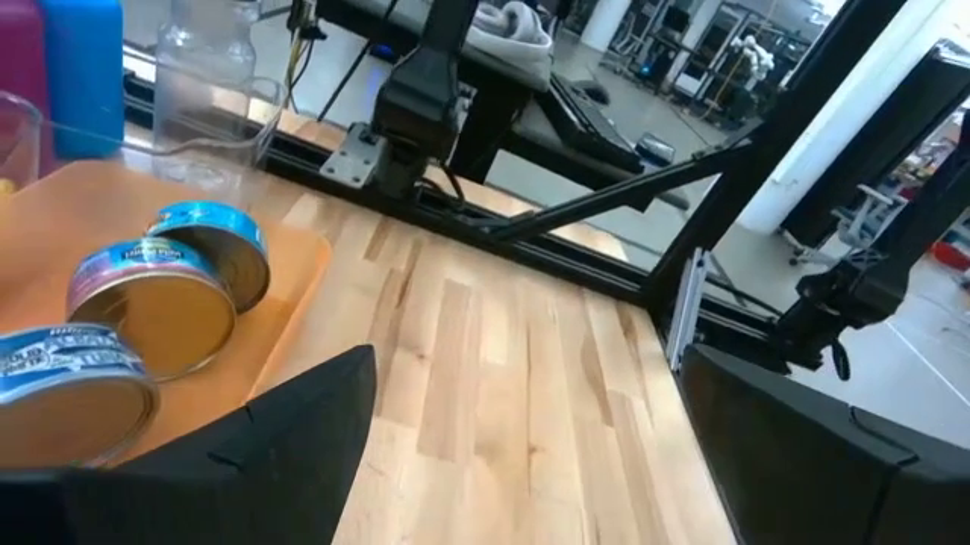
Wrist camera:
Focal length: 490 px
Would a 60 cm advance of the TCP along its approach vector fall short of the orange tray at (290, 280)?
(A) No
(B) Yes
A
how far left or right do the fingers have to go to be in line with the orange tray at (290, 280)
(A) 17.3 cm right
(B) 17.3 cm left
B
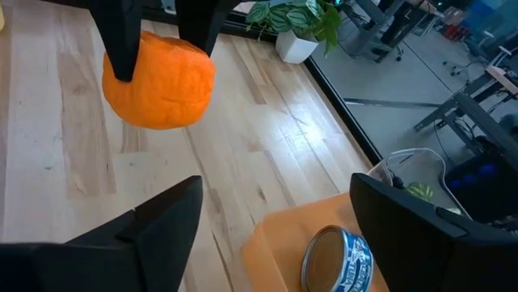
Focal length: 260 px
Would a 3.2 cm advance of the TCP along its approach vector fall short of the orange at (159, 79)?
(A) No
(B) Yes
B
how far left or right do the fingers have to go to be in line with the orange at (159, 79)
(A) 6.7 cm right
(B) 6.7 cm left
B
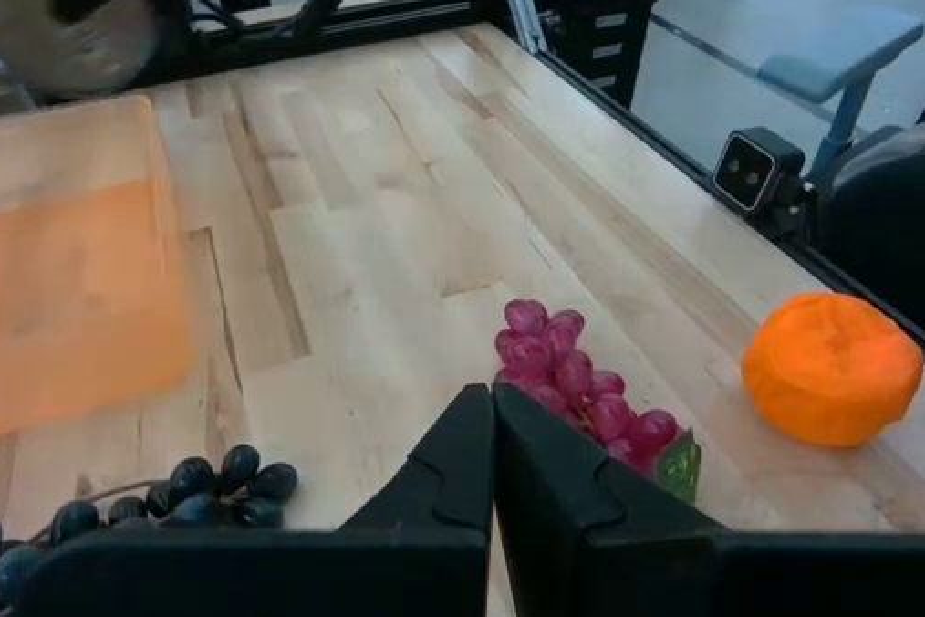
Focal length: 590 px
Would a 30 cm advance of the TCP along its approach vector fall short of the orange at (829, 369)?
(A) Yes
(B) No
B
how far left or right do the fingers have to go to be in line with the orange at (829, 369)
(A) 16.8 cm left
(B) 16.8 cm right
B
